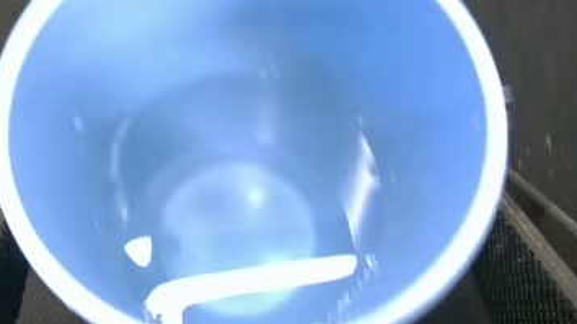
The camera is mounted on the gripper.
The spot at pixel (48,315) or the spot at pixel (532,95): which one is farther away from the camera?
the spot at pixel (532,95)
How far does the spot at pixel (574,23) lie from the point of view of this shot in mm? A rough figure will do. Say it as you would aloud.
two hundred twenty-four millimetres
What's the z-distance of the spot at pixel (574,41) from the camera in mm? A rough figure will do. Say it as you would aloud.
two hundred twenty millimetres
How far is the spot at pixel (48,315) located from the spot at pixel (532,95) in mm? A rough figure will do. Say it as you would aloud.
one hundred eighty-eight millimetres
